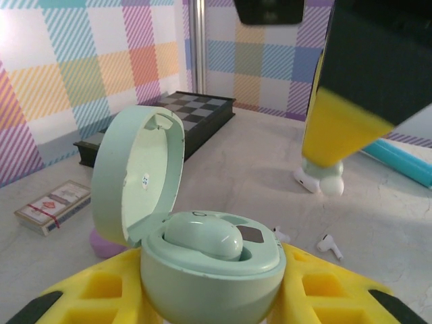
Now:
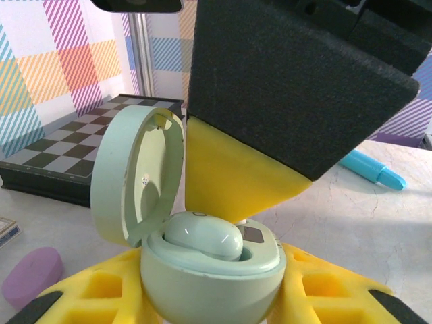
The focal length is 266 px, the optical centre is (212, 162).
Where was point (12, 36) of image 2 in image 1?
[96, 37]
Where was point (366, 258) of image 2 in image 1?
[415, 255]
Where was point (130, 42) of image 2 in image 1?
[189, 44]
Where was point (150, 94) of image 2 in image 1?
[202, 92]
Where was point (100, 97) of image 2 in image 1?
[159, 93]
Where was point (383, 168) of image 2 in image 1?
out of view
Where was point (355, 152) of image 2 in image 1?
[408, 155]
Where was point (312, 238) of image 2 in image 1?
[359, 231]
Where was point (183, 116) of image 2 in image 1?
[234, 114]
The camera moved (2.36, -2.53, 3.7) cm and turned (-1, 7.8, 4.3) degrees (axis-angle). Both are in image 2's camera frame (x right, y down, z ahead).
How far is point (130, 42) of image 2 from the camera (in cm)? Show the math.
Same point in image 1: (189, 44)
Lens distortion: small
With the camera's turn undone = (189, 44) rotated by (1, -7.8, -4.3) degrees = (142, 39)
Parallax in x = 142 − 130 = 12 px
Pixels from centre = 142 − 212 = -70 px
Depth = (focal length × move right − pixels from centre × move ahead) / parallax = (266 × 2.36 − (-70) × 3.7) / 12 = (627.76 − (-259)) / 12 = 886.76 / 12 = 73.9 cm
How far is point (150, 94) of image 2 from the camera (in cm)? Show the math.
Same point in image 1: (202, 92)
Lens distortion: small
With the camera's turn undone = (202, 92) rotated by (1, -7.8, -4.3) degrees = (160, 88)
Parallax in x = 160 − 150 = 10 px
Pixels from centre = 160 − 212 = -52 px
Depth = (focal length × move right − pixels from centre × move ahead) / parallax = (266 × 2.36 − (-52) × 3.7) / 10 = (627.76 − (-192.4)) / 10 = 820.16 / 10 = 82.0 cm
